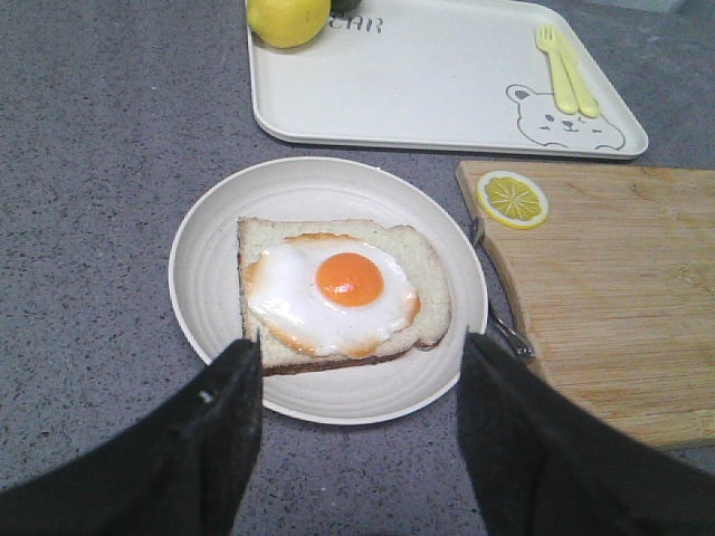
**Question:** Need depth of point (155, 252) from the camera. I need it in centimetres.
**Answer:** 35.2 centimetres.

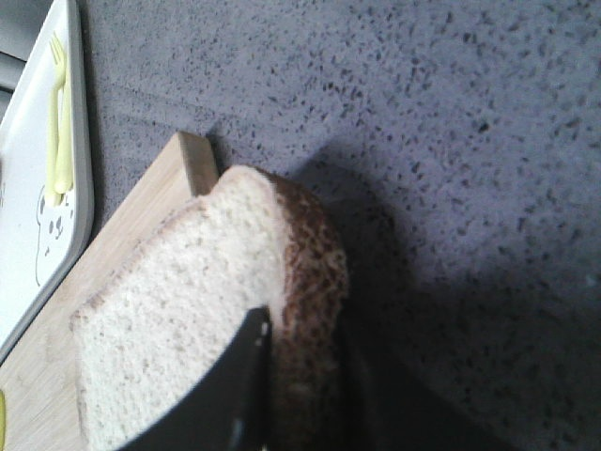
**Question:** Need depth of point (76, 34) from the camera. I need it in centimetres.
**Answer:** 38.0 centimetres.

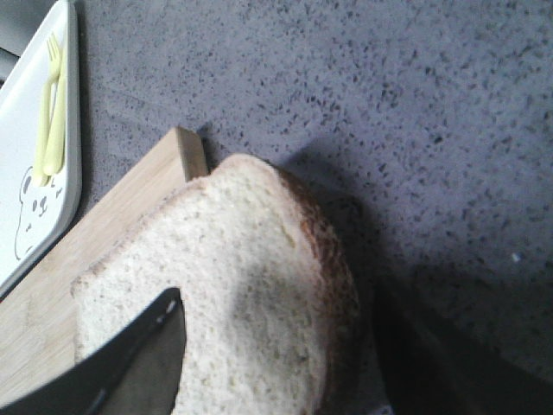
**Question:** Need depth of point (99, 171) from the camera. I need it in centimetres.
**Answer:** 30.8 centimetres.

